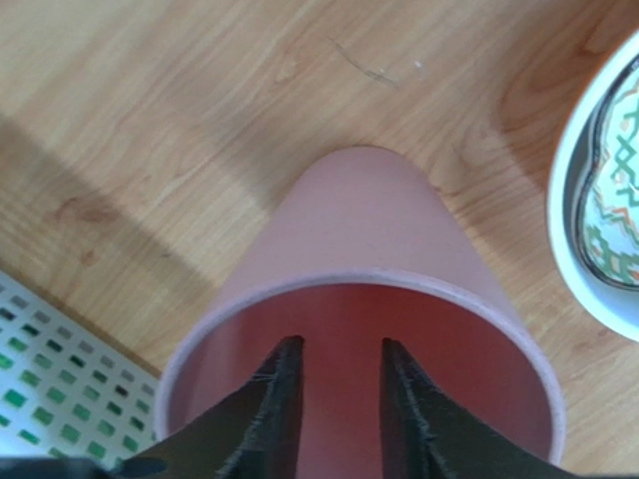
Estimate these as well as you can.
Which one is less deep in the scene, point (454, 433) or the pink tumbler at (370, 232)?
Point (454, 433).
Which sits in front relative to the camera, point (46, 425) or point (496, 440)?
Point (496, 440).
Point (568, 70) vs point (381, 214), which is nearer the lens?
Point (381, 214).
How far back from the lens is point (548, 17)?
20.6 cm.
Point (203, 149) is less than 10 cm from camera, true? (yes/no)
No.
